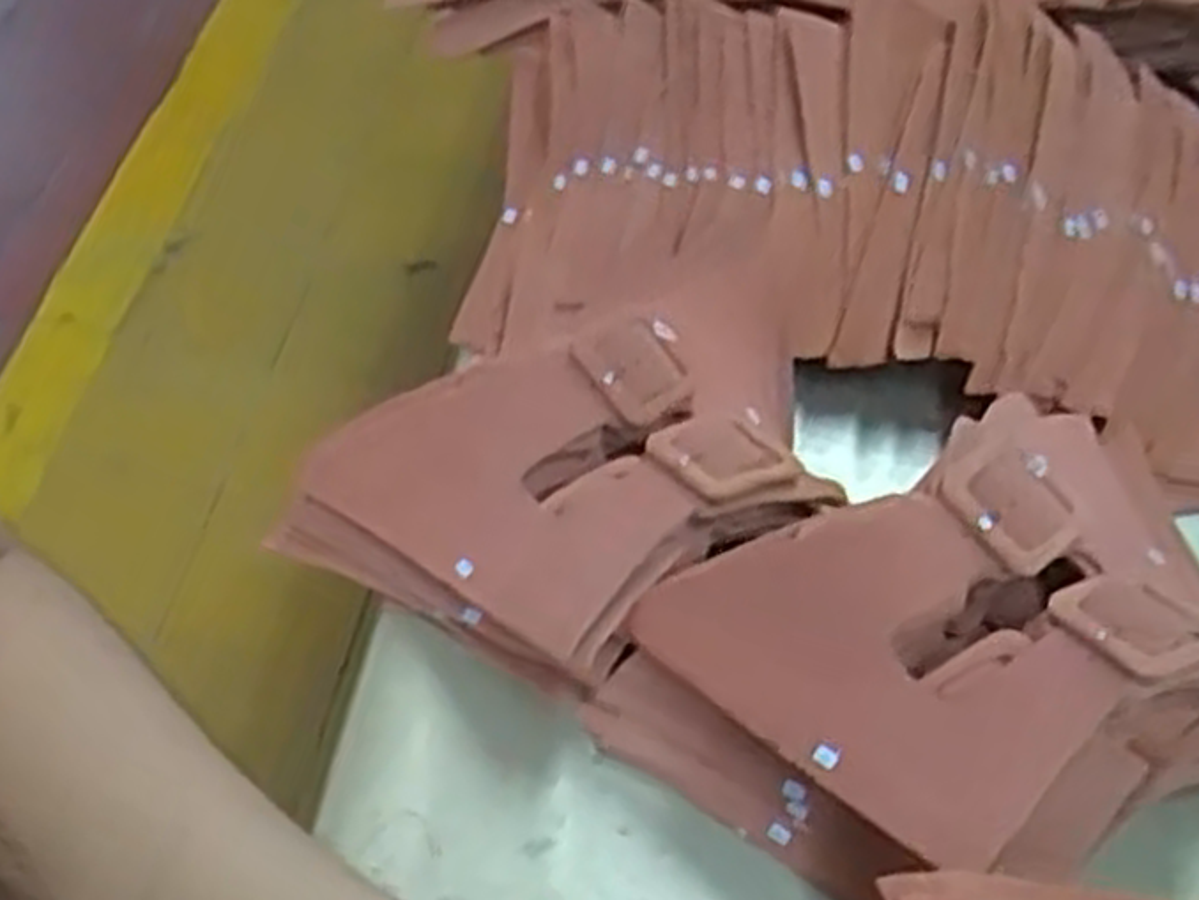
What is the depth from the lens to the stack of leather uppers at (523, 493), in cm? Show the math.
Edges: (274, 550), (777, 338)
Physical span across the line of sight ≈ 22.9 cm
Span in pixels = √((777 - 274)² + (550 - 338)²) = 546 px
Focal length ≈ 1380 px
Distance from the camera = focal length · physical span / span in pixels = 1380 · 22.9 / 546 = 57.9 cm
